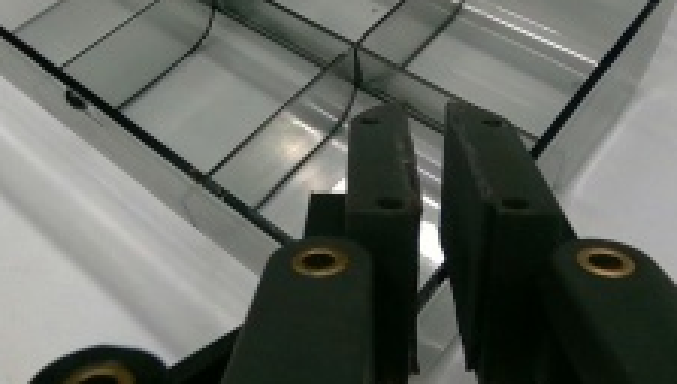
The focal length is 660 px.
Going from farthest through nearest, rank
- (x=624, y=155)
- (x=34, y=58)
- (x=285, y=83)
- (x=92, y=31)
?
(x=92, y=31)
(x=285, y=83)
(x=624, y=155)
(x=34, y=58)

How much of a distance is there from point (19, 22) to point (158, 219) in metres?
0.10

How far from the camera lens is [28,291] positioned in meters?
0.17

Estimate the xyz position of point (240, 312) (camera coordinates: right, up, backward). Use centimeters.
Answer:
(-2.3, -2.8, -15.9)

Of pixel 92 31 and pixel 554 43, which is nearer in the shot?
pixel 554 43

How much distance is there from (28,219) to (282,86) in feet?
0.26

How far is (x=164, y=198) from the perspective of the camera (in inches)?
6.49

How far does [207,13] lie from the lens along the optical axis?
206 millimetres

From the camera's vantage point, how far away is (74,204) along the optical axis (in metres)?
0.18

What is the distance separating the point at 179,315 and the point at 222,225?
0.03 meters

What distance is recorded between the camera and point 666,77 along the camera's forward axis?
188 millimetres

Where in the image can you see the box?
(231,28)

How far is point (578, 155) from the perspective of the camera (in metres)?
0.16

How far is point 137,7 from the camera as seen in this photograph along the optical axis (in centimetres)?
22.3

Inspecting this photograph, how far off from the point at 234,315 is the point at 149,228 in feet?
0.12

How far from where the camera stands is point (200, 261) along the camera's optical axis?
0.552 feet

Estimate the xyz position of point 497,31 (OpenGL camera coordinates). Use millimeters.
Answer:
(51, 51, -204)

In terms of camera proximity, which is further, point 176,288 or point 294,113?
point 294,113
